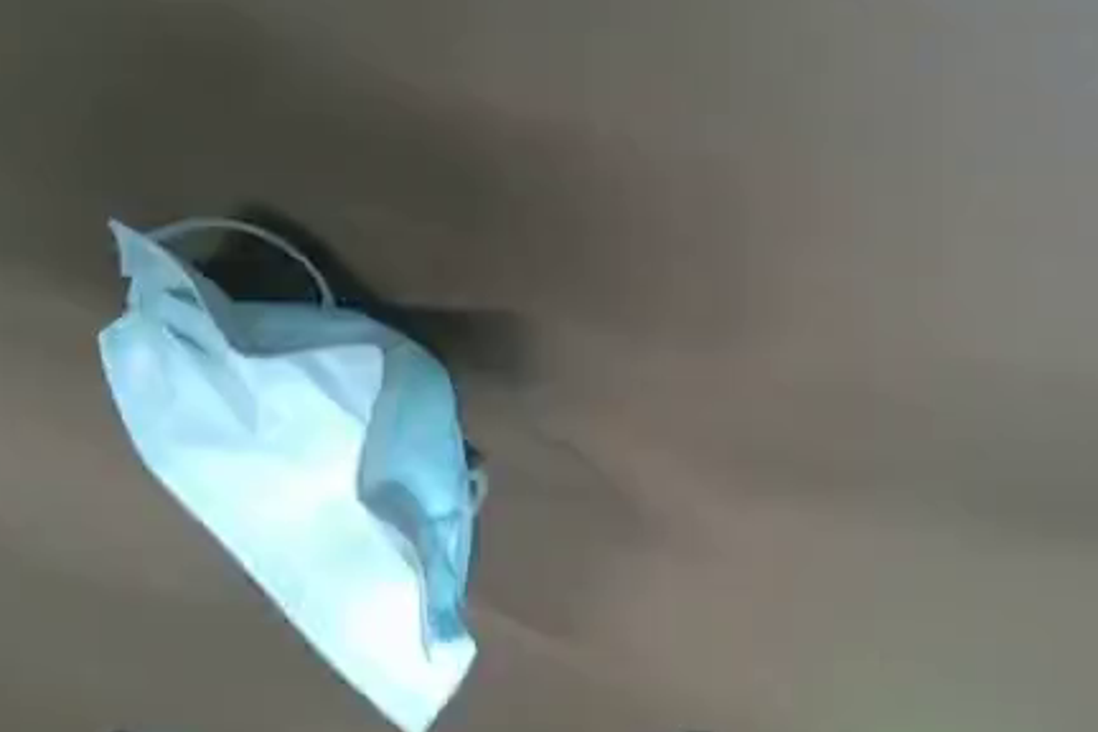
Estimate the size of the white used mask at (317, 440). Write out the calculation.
Real span: about 14.2 cm
Edges: (115, 222), (462, 597)
Span in pixels = sqrt((462 - 115)^2 + (597 - 222)^2) = 511 px
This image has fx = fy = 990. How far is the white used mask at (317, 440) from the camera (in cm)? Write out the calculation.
Depth = focal length * real span / span in pixels = 990 * 14.2 / 511 = 27.5 cm
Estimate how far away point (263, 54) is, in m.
0.24
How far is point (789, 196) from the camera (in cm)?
22.8
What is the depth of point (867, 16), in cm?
19.9
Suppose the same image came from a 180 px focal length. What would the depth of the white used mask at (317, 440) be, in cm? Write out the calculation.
Depth = focal length * real span / span in pixels = 180 * 14.2 / 511 = 5.0 cm
